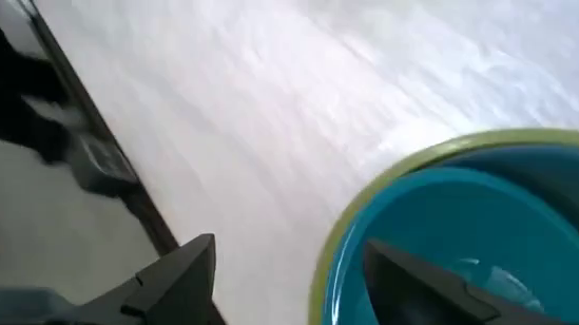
Lining up with the lime green outer bowl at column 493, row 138 — what's the left/right and up/down move for the gripper?
(A) 10.6 centimeters right and 2.1 centimeters up (B) 10.6 centimeters left and 2.1 centimeters up (C) 10.6 centimeters right and 2.1 centimeters down (D) 10.6 centimeters left and 2.1 centimeters down
(A) 10.6 centimeters right and 2.1 centimeters up

How far in front of the end effector tip, along its axis, is the lime green outer bowl?
(A) 1.8 centimeters (B) 7.0 centimeters (C) 3.5 centimeters
(B) 7.0 centimeters

